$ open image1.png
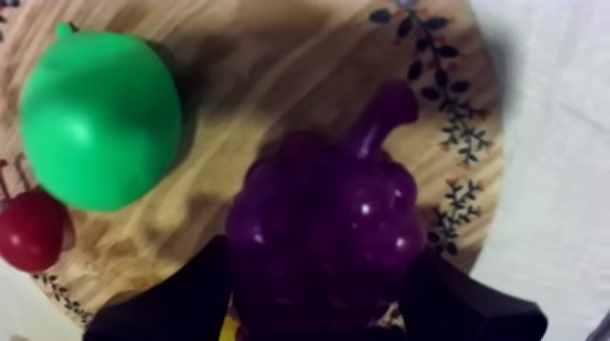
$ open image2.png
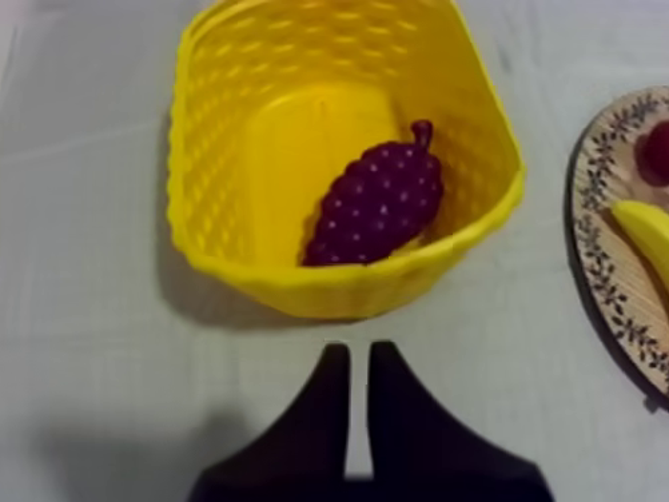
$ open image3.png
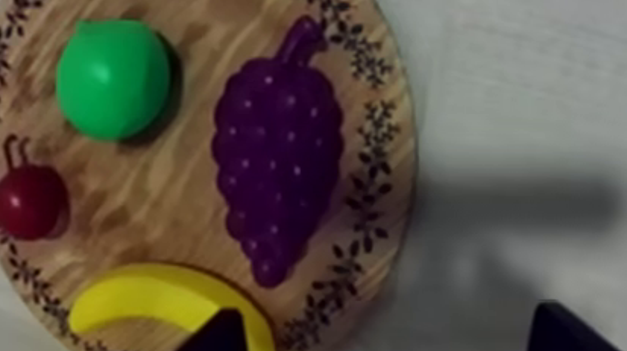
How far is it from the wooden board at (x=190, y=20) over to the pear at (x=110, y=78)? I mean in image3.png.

~0.071 m

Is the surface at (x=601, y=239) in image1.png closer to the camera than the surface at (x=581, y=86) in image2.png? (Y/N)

Y

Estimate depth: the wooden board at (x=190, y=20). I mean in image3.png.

~0.341 m

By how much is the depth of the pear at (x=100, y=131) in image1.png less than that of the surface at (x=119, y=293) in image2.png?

0.273 m

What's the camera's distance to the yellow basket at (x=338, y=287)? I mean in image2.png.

~0.248 m

